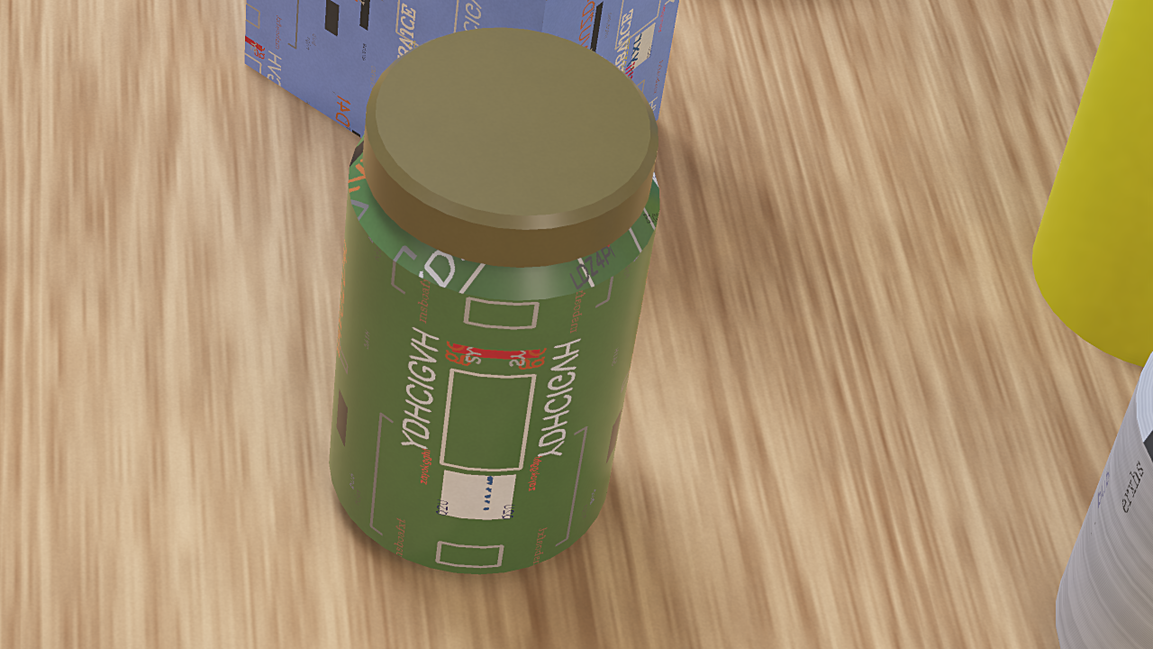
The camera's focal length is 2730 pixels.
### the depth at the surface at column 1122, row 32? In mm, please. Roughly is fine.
661

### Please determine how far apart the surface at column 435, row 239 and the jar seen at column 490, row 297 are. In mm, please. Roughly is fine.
17

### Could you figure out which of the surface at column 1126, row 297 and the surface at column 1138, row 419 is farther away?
surface at column 1126, row 297

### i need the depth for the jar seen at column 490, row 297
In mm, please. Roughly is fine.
564

